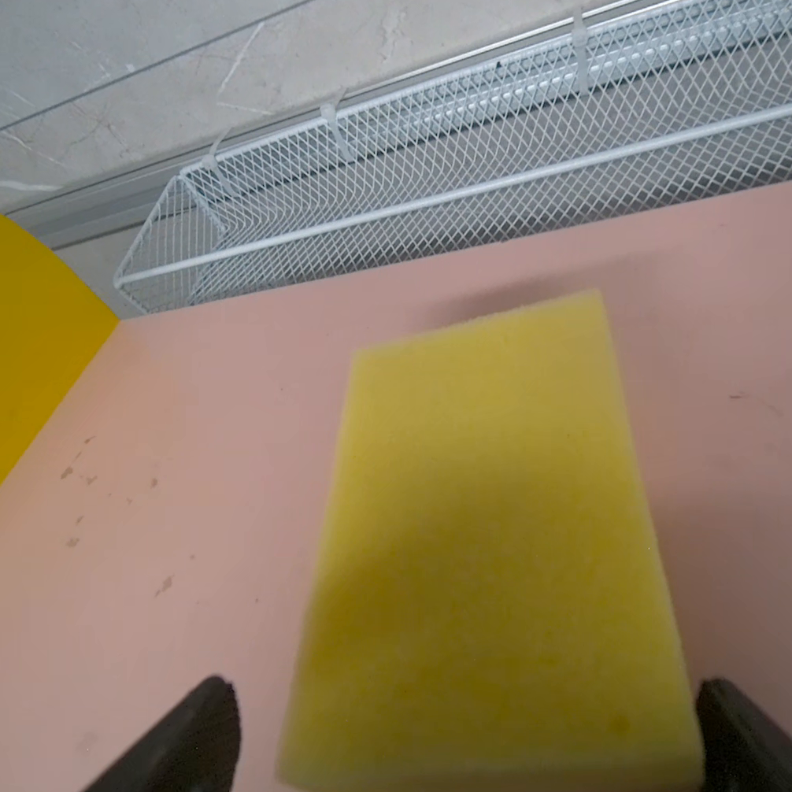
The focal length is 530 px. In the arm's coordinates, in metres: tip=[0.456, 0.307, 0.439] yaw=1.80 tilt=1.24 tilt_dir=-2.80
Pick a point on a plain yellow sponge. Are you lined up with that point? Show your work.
Plain yellow sponge: at (482, 549)
Going straight down, the gripper lands at: (476, 701)
Error right in the image ≈ 0.005 m
Error up in the image ≈ 0.019 m
Image right, in the arm's axes = (cos(yaw), sin(yaw)) = (cos(1.80), sin(1.80)) = (-0.227, 0.974)
Image up, in the arm's axes = (-sin(yaw), cos(yaw)) = (-0.974, -0.227)
Move = error right × image right + error up × image up = 0.005 × (-0.227, 0.974) + 0.019 × (-0.974, -0.227) = (-0.020, 0.001) m
Target = tip + move = (0.456, 0.307) + (-0.020, 0.001) = (0.436, 0.308) m
Distance to move = √((-0.020)² + 0.001²) = 0.02002 m
Lined up (within 0.02 m)? 0.02002 ≥ 0.02, so no
